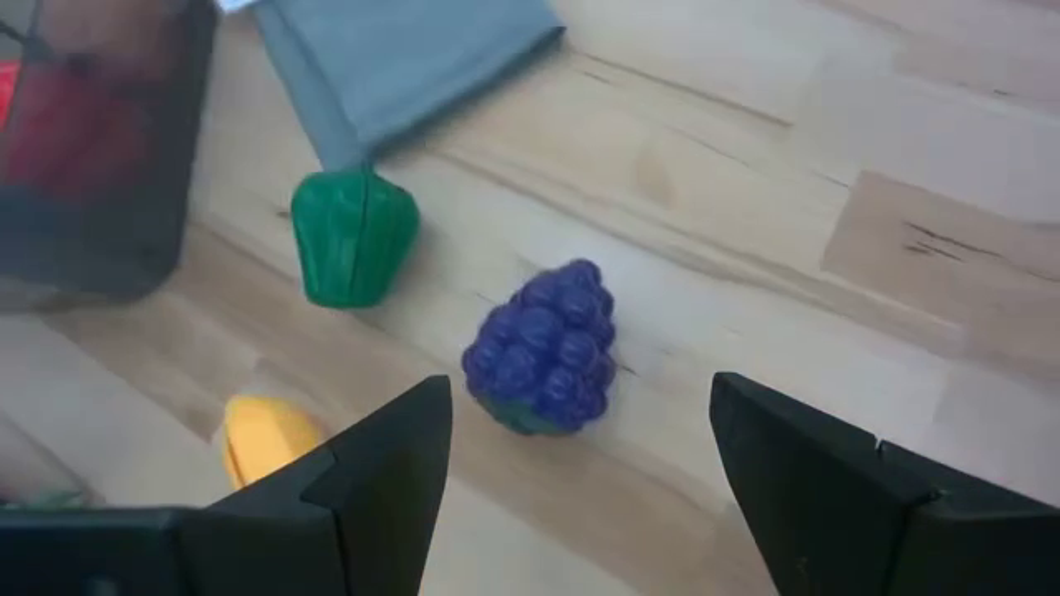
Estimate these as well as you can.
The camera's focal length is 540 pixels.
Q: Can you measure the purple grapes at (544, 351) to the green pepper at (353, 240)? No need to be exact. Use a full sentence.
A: The distance from the purple grapes at (544, 351) to the green pepper at (353, 240) is 83 millimeters.
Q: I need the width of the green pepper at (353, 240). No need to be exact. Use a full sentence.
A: The true width of the green pepper at (353, 240) is 44 millimeters.
